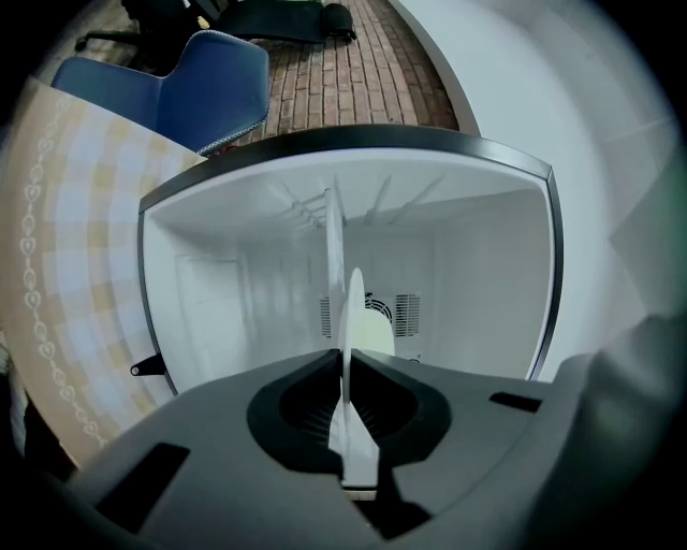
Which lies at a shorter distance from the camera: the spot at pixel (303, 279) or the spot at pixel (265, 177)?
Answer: the spot at pixel (265, 177)
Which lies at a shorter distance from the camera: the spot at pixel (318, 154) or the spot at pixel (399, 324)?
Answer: the spot at pixel (318, 154)
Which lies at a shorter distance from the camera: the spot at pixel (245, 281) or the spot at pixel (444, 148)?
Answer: the spot at pixel (444, 148)
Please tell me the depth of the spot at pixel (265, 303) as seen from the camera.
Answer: 30.5 centimeters
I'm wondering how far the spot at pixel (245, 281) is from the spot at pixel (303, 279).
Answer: 12.2 centimeters
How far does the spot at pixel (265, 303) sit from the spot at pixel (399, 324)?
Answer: 26.9 centimeters
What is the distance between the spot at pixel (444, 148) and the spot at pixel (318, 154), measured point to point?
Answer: 8.5 centimeters
